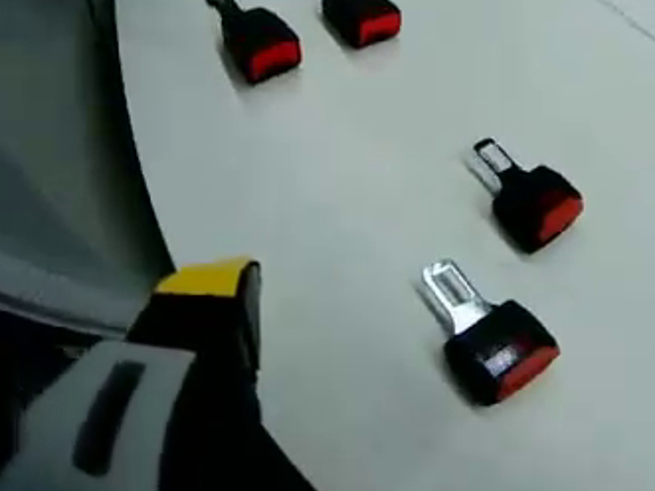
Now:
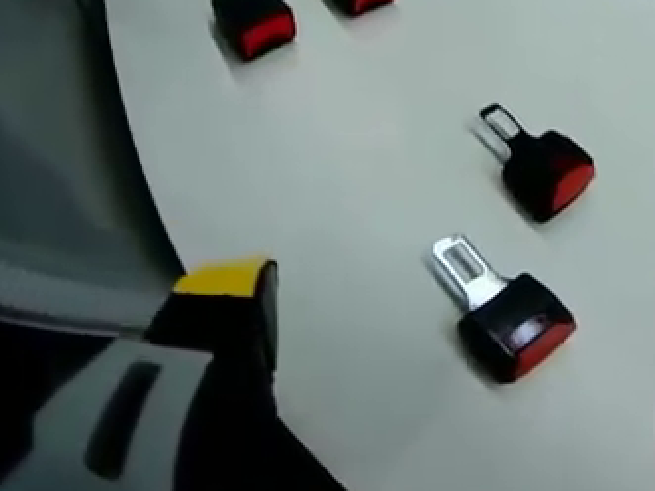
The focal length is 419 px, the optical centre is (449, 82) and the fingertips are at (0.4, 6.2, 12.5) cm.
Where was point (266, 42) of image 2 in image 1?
[272, 67]
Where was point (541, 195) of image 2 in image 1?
[529, 227]
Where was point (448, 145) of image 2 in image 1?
[440, 177]
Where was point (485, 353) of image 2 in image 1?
[469, 376]
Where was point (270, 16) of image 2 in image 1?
[277, 42]
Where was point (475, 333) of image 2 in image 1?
[461, 356]
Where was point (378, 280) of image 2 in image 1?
[367, 301]
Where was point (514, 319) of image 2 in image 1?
[498, 343]
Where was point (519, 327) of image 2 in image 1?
[503, 351]
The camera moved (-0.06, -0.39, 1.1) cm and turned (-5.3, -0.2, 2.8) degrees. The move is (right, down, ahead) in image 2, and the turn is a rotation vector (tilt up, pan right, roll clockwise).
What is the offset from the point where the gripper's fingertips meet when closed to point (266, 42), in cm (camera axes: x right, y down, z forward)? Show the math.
Same point in image 1: (272, 67)
Lens distortion: too large to triangulate
Depth by eye ≈ 28.6 cm
Right of the camera ≈ -13.5 cm
Down from the camera ≈ -2.9 cm
From the fingertips = (right, down, depth) - fingertips = (-13.5, -2.9, 28.6) - (0.4, 6.2, 12.5) = (-13.9, -9.1, 16.1) cm
Between the fingers? no
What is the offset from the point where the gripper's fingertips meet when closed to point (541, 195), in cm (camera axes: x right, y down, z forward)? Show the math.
Same point in image 1: (529, 227)
Lens distortion: too large to triangulate
Depth by eye ≈ 23.9 cm
Right of the camera ≈ 5.4 cm
Down from the camera ≈ 6.7 cm
From the fingertips = (right, down, depth) - fingertips = (5.4, 6.7, 23.9) - (0.4, 6.2, 12.5) = (5.0, 0.5, 11.4) cm
Between the fingers? no
